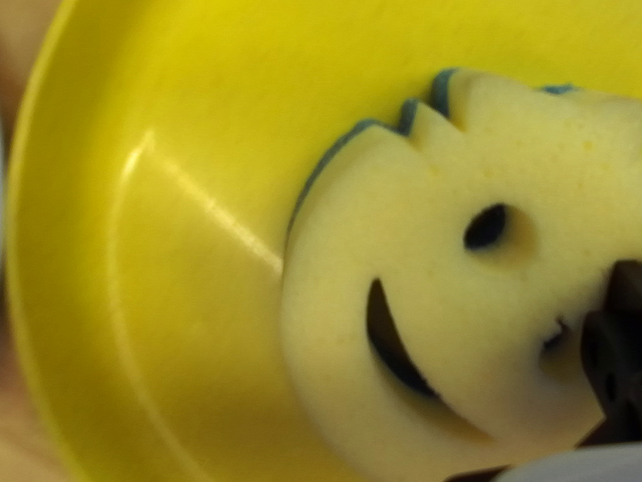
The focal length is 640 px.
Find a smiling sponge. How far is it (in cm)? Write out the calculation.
Position in the image: (476, 208)
Edges: (373, 479), (547, 88)
Apparent size = √((547 - 373)² + (479 - 88)²) = 428 px
Actual size ≈ 10.7 cm
Distance = focal length × actual size / apparent size = 640 × 10.7 / 428 = 16.0 cm
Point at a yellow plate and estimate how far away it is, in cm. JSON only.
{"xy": [208, 74], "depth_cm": 15.9}
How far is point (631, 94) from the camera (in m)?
0.171
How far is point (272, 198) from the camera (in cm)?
17.3
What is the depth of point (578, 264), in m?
0.152
